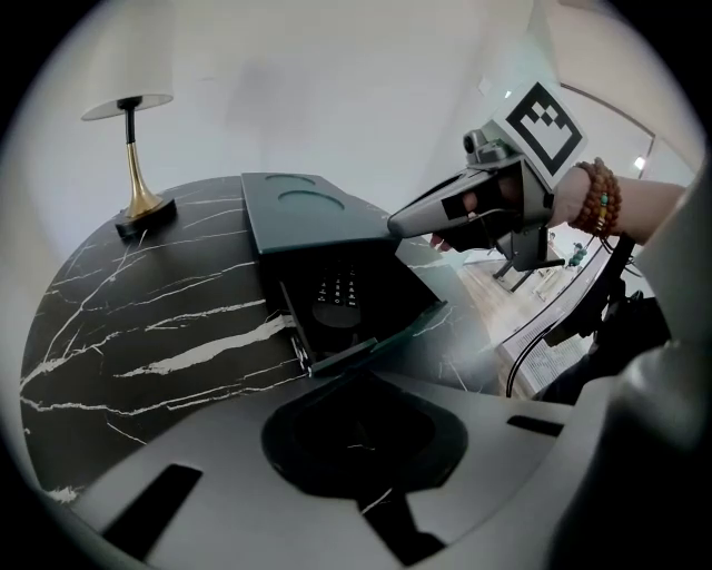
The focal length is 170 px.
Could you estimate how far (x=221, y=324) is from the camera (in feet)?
0.413

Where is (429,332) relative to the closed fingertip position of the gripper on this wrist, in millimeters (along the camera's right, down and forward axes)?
(81, 2, 80)

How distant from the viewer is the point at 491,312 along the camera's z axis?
167.4cm

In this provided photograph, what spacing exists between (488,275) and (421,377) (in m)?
3.115

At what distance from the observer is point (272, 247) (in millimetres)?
110

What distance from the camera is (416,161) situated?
63.9 centimetres

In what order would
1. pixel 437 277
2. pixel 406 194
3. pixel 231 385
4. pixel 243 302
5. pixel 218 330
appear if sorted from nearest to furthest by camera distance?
pixel 231 385 → pixel 218 330 → pixel 243 302 → pixel 437 277 → pixel 406 194

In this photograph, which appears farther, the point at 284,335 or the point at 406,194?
the point at 406,194

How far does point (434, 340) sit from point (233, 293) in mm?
229

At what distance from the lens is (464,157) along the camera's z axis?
27.81 inches

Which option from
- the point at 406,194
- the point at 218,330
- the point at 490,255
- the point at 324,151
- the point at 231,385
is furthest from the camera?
the point at 490,255

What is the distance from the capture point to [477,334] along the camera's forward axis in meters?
0.212

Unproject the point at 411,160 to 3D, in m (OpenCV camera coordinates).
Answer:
(0.243, -0.558, 0.625)

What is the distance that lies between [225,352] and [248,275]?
9.1cm

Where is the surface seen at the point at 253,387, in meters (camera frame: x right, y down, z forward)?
(-0.077, 0.076, 0.103)

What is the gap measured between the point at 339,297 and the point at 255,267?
0.385 feet

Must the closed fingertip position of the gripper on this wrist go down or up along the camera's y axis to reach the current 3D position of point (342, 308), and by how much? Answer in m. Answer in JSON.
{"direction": "up", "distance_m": 0.034}

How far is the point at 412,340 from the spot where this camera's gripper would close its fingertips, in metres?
0.085

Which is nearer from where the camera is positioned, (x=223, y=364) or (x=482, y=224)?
(x=223, y=364)

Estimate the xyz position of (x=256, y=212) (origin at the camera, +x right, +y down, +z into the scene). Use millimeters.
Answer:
(-95, -71, 139)

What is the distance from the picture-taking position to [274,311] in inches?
6.03

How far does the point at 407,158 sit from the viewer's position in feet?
2.010

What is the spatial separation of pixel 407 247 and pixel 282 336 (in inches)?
11.31

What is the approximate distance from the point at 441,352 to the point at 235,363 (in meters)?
0.204

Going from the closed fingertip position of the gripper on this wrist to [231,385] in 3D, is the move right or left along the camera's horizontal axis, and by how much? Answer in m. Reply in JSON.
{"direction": "left", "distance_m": 0.101}

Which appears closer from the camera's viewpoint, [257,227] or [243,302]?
[257,227]

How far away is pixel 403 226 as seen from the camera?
0.156 meters
